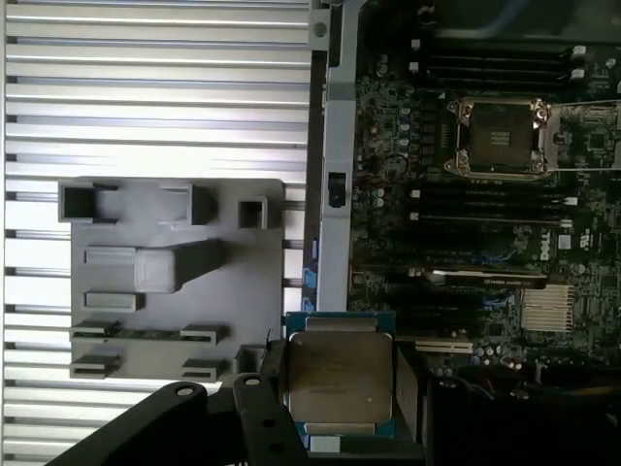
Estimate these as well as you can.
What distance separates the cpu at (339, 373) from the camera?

Around 6.2in

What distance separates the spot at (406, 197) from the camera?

Around 14.2in

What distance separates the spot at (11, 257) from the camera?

Around 15.8in

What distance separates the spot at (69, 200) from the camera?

Around 14.1in

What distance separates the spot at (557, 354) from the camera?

Around 14.5in

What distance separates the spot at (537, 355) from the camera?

Around 14.5in

